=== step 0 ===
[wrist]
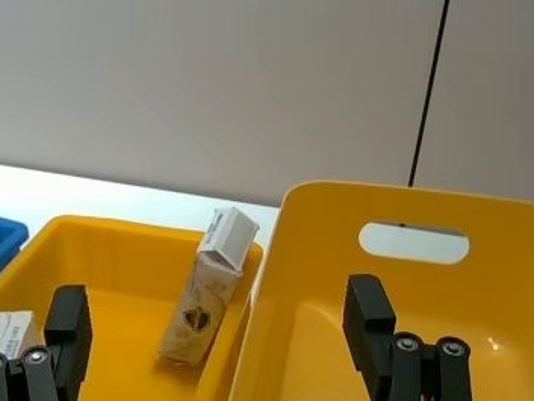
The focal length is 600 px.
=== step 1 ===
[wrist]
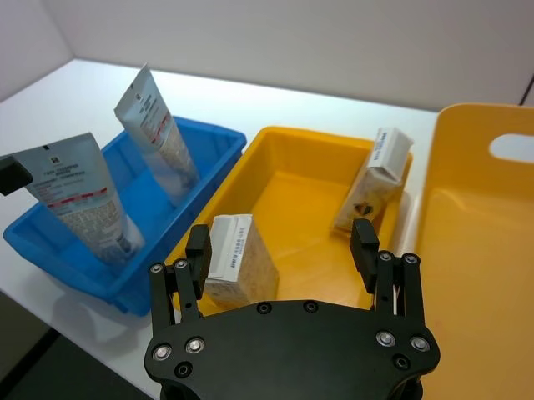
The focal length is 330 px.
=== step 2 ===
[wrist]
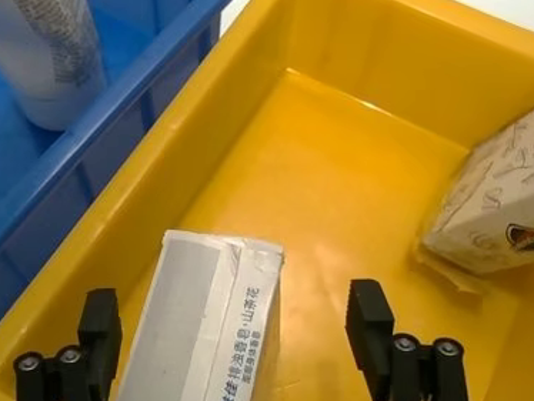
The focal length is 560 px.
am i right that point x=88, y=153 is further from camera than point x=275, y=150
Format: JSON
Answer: {"value": false}
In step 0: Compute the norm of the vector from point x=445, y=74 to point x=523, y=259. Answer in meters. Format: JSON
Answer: {"value_m": 0.169}
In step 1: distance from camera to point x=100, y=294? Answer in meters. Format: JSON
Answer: {"value_m": 0.287}
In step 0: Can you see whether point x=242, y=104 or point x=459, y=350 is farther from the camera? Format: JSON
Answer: {"value": "point x=242, y=104"}
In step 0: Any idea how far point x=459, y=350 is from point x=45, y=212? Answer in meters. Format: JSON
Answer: {"value_m": 0.549}
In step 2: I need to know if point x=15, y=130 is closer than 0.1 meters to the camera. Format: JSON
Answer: {"value": false}
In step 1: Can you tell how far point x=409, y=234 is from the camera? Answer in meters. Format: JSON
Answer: {"value_m": 0.358}
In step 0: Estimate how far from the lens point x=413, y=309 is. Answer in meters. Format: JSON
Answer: {"value_m": 0.499}
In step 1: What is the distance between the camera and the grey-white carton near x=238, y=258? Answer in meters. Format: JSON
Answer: {"value_m": 0.251}
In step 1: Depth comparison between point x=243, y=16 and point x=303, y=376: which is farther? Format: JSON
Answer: {"value": "point x=243, y=16"}
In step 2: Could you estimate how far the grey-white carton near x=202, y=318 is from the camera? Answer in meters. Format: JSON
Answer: {"value_m": 0.147}
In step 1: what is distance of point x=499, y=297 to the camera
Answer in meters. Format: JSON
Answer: {"value_m": 0.304}
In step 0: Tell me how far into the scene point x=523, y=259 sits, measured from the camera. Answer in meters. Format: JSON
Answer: {"value_m": 0.458}
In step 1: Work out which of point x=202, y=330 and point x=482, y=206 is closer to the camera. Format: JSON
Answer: {"value": "point x=202, y=330"}
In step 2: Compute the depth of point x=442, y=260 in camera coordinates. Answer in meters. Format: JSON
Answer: {"value_m": 0.272}
